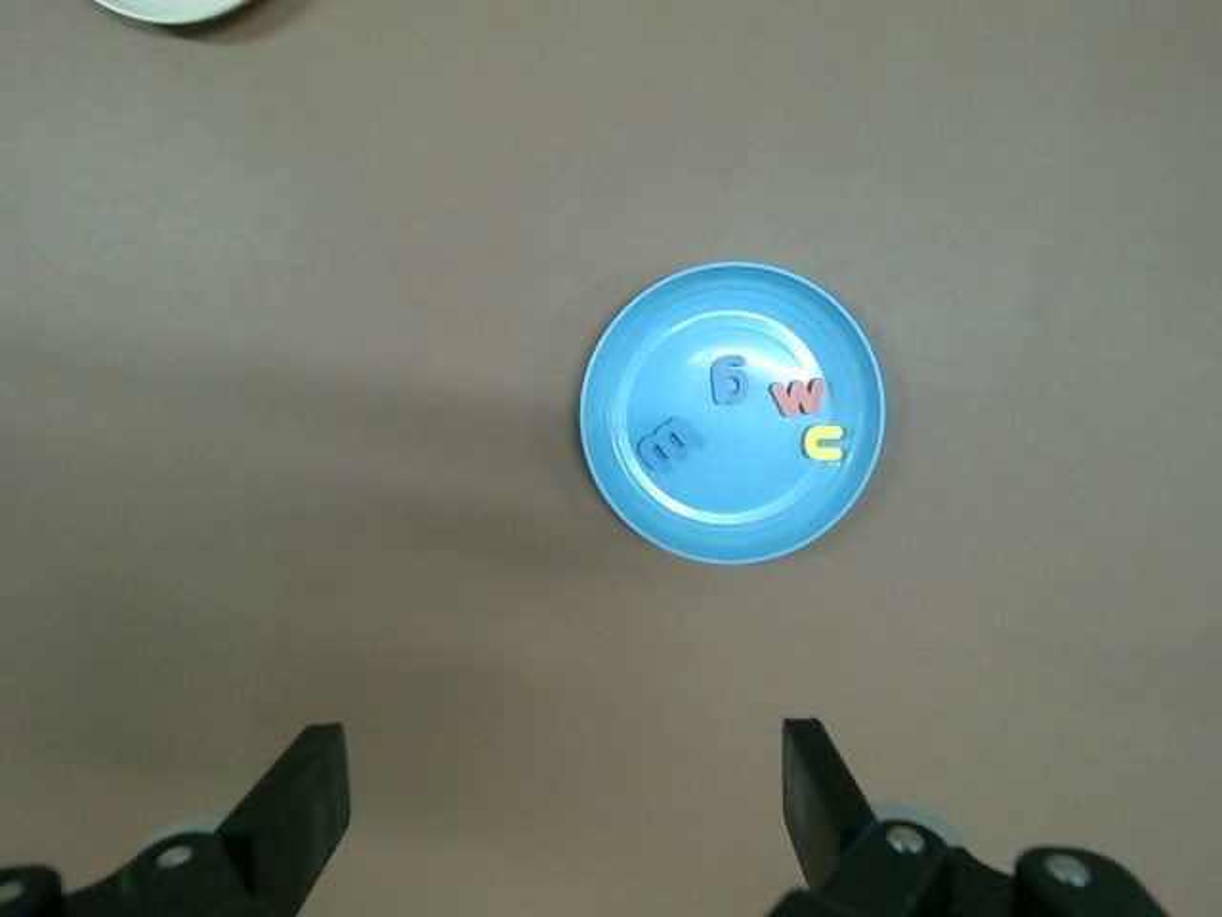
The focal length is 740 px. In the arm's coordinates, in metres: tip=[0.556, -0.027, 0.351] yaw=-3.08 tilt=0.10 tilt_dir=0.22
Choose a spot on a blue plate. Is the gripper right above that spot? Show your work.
Blue plate: at (736, 405)
Where the gripper would land: (646, 481)
Error right in the picture ≈ 0.061 m
Error up in the picture ≈ 0.050 m
Picture right, in the arm's axes = (cos(yaw), sin(yaw)) = (cos(-3.08), sin(-3.08)) = (-0.998, -0.062)
Picture up, in the arm's axes = (-sin(yaw), cos(yaw)) = (0.062, -0.998)
Move = error right × picture right + error up × picture up = 0.061 × (-0.998, -0.062) + 0.050 × (0.062, -0.998) = (-0.058, -0.054) m
Target = tip + move = (0.556, -0.027) + (-0.058, -0.054) = (0.498, -0.081) m
Length of the move = √((-0.058)² + (-0.054)²) = 0.079 m
Lined up (within 0.02 m)? 0.079 ≥ 0.02, so no
